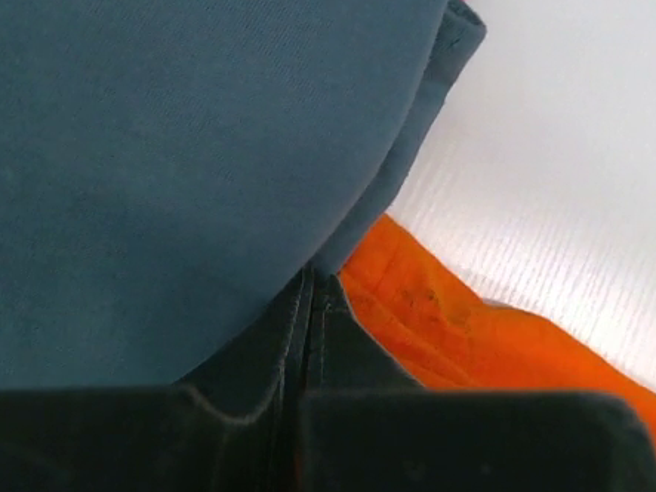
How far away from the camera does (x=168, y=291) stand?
138 millimetres

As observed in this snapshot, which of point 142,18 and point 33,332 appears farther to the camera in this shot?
point 33,332

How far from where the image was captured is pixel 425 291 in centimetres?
21.3

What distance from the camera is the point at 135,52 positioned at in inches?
4.68

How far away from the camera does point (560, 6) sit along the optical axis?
227 millimetres

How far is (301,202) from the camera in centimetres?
13.4

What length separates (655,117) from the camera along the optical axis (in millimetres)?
234

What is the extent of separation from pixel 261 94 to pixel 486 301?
13.9 centimetres

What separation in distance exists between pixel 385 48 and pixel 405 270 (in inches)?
4.04

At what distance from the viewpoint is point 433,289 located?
0.702 ft

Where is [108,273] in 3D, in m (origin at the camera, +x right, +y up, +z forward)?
(-0.051, -0.006, 0.136)

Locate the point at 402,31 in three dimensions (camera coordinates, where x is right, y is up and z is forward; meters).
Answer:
(0.017, 0.048, 0.128)

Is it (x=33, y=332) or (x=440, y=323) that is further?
(x=440, y=323)

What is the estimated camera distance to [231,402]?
7.3cm

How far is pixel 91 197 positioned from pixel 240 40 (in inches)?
1.85

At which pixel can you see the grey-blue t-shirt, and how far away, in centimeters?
[135,74], 12.0 centimeters

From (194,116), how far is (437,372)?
0.134 meters

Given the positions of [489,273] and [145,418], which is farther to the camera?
[489,273]
